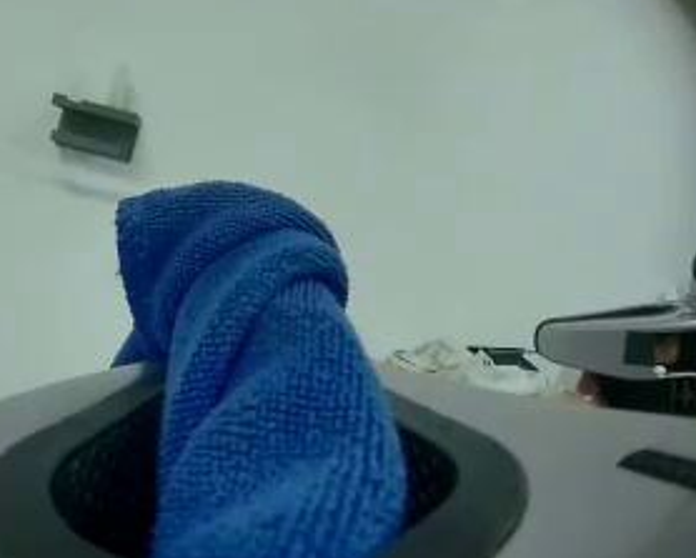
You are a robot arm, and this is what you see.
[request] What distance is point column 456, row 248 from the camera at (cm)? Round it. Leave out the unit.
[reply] 101
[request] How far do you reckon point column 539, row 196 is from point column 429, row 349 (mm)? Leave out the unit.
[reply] 555
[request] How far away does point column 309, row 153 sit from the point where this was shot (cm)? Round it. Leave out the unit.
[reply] 77
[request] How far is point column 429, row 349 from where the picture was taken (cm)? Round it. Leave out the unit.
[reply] 102
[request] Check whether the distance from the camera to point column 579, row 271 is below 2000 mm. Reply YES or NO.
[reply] YES.
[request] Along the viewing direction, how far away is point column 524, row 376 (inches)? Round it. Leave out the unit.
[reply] 40
